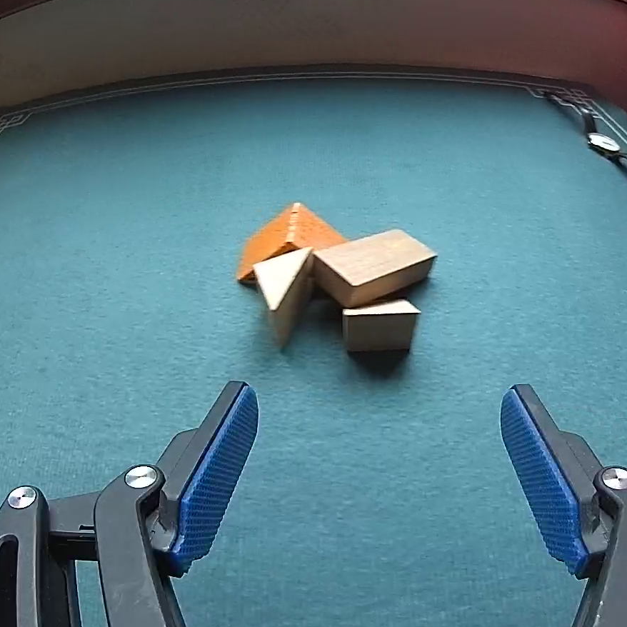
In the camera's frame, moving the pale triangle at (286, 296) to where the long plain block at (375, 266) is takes 3.6 cm right, 1.3 cm up and 2.0 cm forward.
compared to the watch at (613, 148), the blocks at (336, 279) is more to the left in this shot.
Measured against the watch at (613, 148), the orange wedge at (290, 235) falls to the left in the image.
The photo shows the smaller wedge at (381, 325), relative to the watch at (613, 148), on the left.
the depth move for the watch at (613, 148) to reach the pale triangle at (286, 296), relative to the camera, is closer
